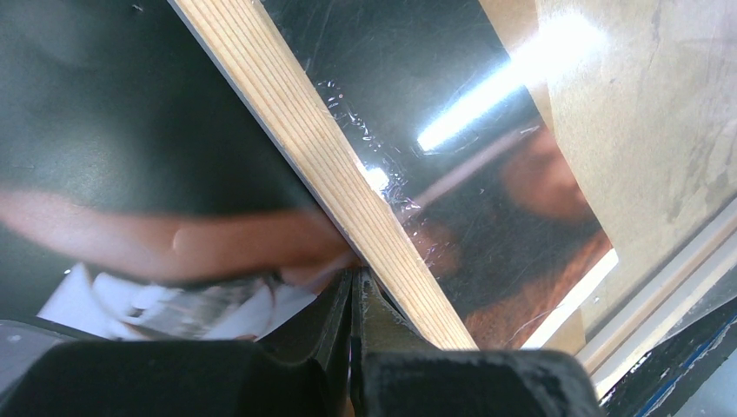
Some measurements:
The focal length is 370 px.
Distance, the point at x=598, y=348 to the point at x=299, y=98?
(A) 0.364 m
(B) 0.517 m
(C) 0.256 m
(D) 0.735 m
(C) 0.256 m
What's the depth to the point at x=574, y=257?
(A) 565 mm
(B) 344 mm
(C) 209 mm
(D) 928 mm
(C) 209 mm
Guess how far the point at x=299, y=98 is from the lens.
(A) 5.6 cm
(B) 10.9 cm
(B) 10.9 cm
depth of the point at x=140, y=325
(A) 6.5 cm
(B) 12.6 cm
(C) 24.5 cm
(B) 12.6 cm
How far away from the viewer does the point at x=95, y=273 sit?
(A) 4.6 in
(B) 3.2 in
(A) 4.6 in
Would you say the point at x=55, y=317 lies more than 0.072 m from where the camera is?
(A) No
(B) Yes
(B) Yes
